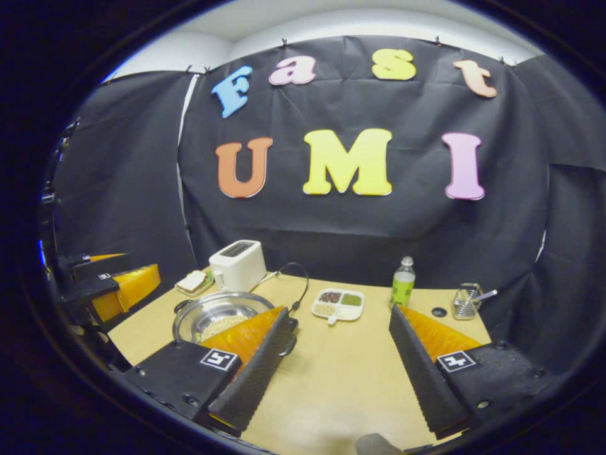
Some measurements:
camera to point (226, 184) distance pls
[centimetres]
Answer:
90.5
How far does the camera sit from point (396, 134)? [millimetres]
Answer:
649
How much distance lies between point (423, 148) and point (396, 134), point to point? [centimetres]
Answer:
12.5
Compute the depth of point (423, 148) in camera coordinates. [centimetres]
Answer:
61.5
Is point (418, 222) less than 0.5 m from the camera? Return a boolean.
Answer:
False
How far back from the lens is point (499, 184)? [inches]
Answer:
19.5
